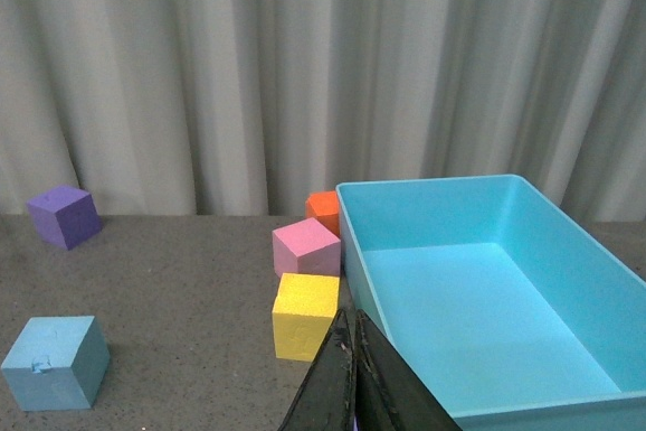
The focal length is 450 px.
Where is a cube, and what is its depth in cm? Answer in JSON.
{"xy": [54, 366], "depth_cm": 36.1}
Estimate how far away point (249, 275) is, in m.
0.556
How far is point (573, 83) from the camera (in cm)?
59.2
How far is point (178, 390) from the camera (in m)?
0.411
